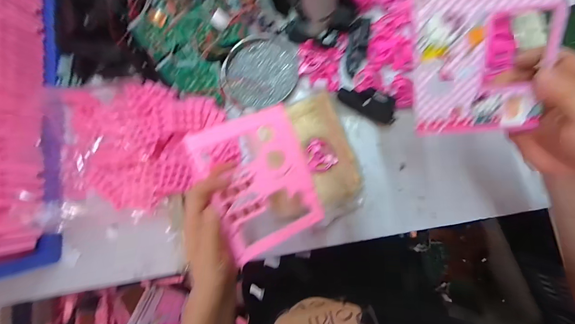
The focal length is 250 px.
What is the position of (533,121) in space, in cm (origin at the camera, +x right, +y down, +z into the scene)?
(22.0, -3.7, 22.2)

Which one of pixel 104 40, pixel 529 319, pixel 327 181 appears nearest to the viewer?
pixel 327 181

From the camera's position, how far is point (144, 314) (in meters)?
0.641

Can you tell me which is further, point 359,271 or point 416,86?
point 359,271

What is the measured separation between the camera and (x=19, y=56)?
450 mm

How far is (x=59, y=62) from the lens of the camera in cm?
48.6

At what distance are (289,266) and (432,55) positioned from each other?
15.95 inches

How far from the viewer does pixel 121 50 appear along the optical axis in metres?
0.467

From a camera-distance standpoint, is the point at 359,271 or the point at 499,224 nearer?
the point at 359,271

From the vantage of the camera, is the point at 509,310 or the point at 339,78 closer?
the point at 339,78

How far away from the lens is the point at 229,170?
29.3 cm

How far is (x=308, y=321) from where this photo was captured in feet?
0.905

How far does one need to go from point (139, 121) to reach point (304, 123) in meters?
0.275

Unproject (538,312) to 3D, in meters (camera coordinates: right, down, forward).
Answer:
(0.763, 0.457, 0.752)

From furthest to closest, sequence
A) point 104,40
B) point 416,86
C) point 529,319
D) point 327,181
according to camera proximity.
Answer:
point 529,319 > point 104,40 > point 327,181 > point 416,86

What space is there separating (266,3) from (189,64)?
6.85 inches

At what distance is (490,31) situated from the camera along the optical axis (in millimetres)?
202

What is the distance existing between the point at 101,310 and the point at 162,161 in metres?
0.582

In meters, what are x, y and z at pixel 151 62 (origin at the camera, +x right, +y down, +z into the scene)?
(-0.255, -0.187, 0.462)

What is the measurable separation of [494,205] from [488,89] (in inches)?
9.62

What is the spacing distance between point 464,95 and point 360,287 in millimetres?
329

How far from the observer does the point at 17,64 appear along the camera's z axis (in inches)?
17.55

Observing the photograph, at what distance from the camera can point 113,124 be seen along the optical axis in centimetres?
40.8
